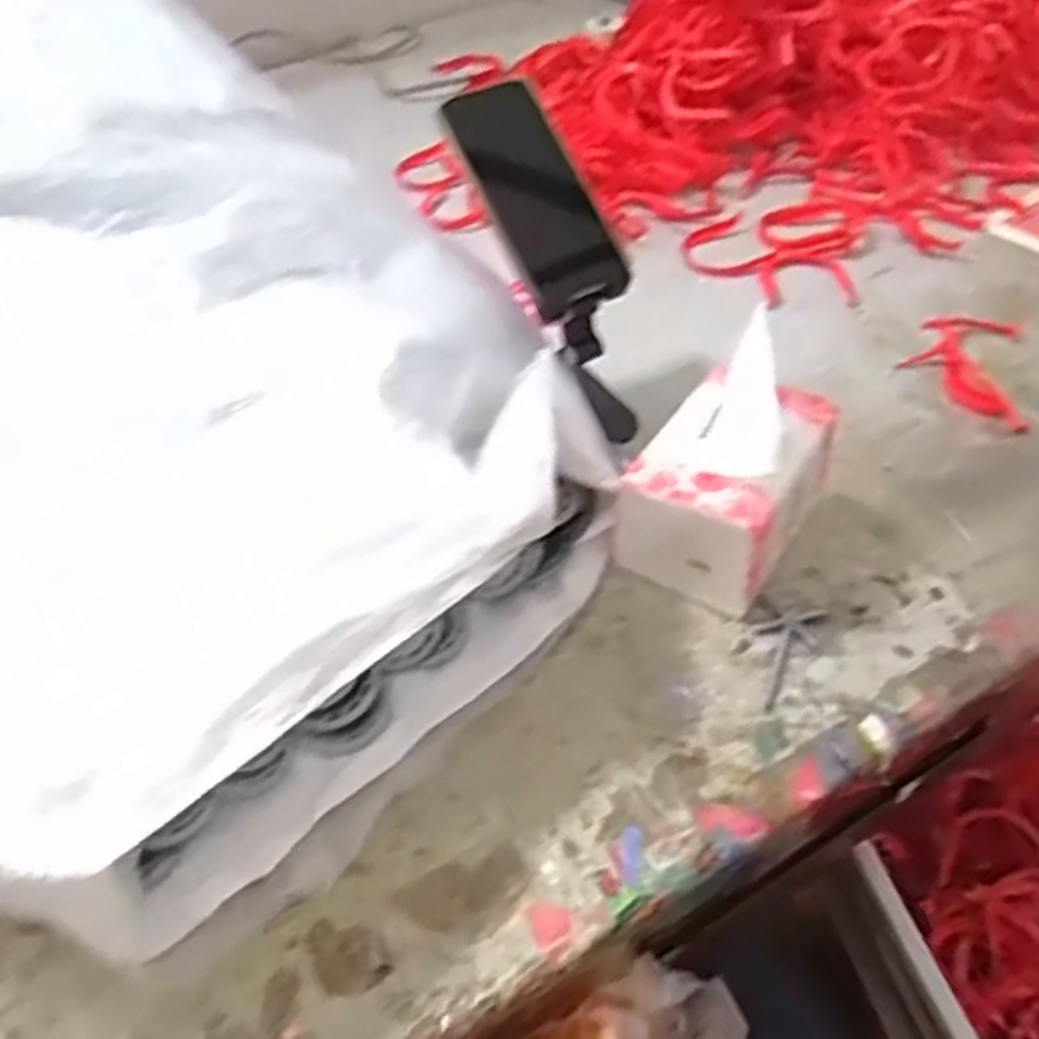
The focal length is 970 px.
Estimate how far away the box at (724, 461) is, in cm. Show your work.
Edge pixels: (766, 310), (615, 560)
Physical size parallel to the image plane ~ 18.5 cm
Size in pixels = sqrt((766 - 615)**2 + (560 - 310)**2) = 292 px
Distance = focal length * physical size / size in pixels = 970 * 18.5 / 292 = 61.5 cm
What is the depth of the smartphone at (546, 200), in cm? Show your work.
Edge pixels: (477, 89), (593, 299)
Physical size parallel to the image plane ~ 16.3 cm
Size in pixels = sqrt((593 - 477)**2 + (299 - 89)**2) = 240 px
Distance = focal length * physical size / size in pixels = 970 * 16.3 / 240 = 65.9 cm
